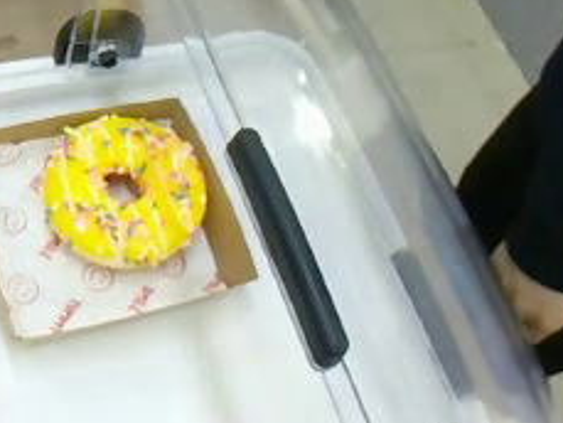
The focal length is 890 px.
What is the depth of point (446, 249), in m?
0.39
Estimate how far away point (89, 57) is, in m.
0.53
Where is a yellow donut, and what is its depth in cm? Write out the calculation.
Position in the image: (136, 234)
Endpoints: (43, 191), (205, 191)
Apparent span = 205 − 43 = 162 px
Actual span ≈ 9.2 cm
Depth = focal length × actual span ÷ apparent span = 890 × 9.2 ÷ 162 = 50.5 cm
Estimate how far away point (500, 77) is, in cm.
193.6
